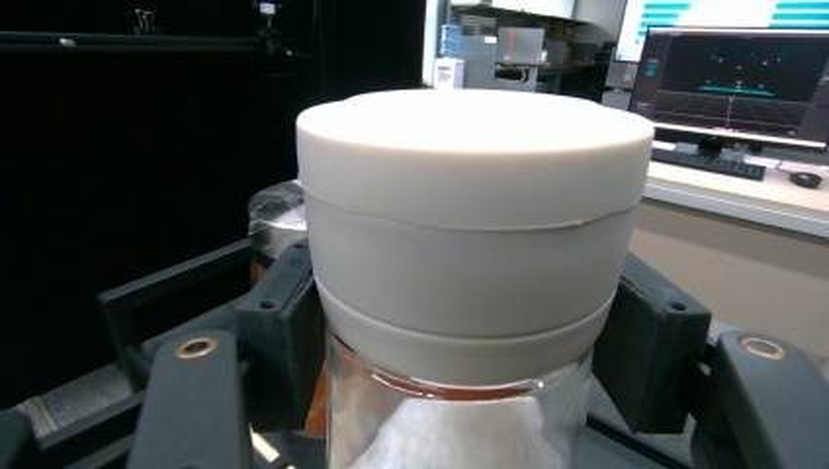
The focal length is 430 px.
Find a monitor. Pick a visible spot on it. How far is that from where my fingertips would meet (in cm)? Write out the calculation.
Where the fingertips would meet: pixel (447, 259), depth: about 11.2 cm
Monitor: pixel (736, 81), depth: about 146.6 cm
Ahead = object depth - fingertip depth = 146.6 - 11.2 = 135.4 cm
Right of the fingertips: about 111.2 cm
Down from the fingertips: about -54.0 cm
Total distance = sqrt(ahead^2 + right^2 + down^2) = sqrt(135.4^2 + 111.2^2 + (-54.0)^2) = 183.3 cm
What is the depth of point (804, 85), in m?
1.357
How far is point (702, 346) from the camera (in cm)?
7.3
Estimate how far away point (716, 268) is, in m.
1.279
